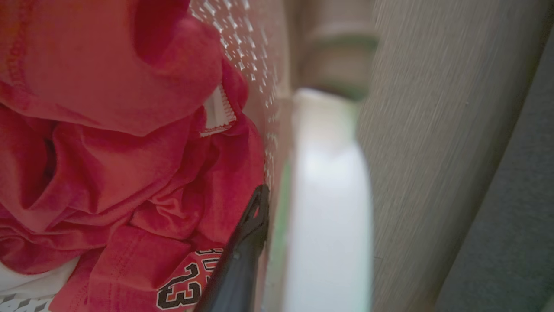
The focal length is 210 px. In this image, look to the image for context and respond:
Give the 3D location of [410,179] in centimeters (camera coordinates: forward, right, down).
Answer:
(18.6, 11.8, 2.2)

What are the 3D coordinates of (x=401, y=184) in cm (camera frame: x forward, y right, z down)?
(18.8, 11.1, 2.6)

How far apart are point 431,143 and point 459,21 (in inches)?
3.88

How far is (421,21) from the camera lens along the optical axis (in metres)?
0.165

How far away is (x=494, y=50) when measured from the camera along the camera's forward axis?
0.163m

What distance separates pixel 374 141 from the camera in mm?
183

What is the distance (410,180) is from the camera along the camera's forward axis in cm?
18.6

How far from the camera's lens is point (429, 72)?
0.171m

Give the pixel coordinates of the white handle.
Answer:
(329, 195)

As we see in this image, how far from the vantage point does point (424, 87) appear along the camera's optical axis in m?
0.173

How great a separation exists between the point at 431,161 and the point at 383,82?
8.0cm

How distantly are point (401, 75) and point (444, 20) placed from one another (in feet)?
0.174

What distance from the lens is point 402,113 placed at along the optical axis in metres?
0.177

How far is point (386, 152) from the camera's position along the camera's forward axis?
18.3 centimetres

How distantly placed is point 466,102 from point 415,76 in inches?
1.87
